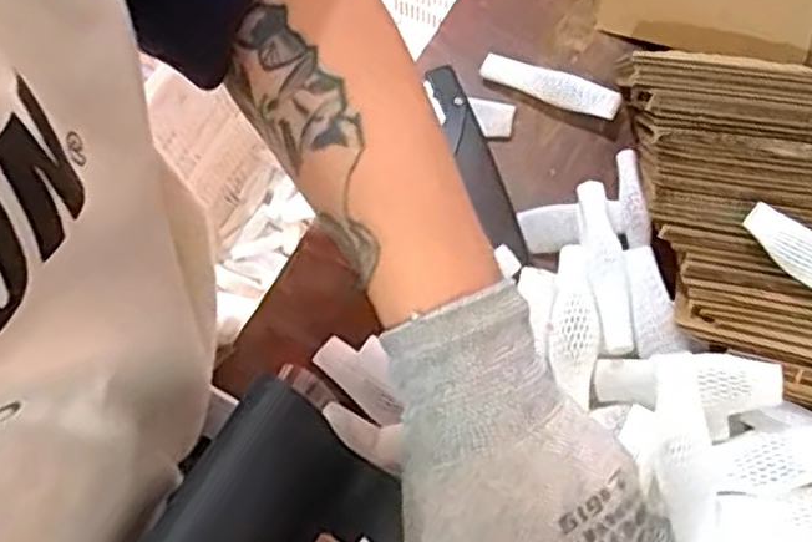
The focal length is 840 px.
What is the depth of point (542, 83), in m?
0.53
